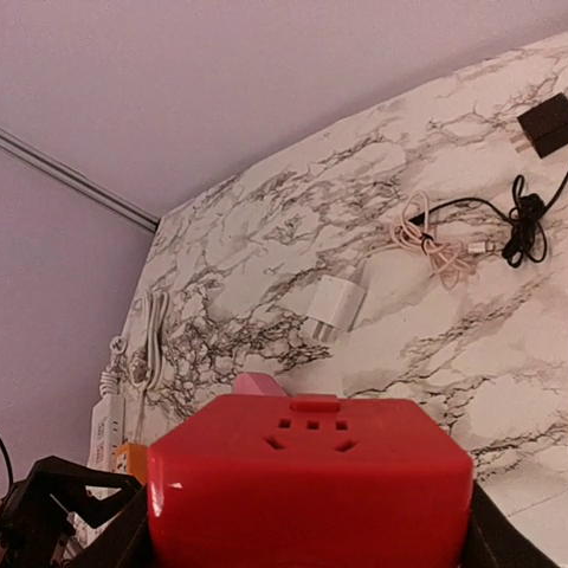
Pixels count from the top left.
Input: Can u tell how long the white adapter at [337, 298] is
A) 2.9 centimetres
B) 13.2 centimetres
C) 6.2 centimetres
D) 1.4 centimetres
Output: C)
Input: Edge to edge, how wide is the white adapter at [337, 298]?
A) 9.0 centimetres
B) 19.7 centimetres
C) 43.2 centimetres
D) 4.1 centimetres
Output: D)
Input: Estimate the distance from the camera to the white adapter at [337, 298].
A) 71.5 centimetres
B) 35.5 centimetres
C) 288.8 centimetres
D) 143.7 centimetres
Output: B)
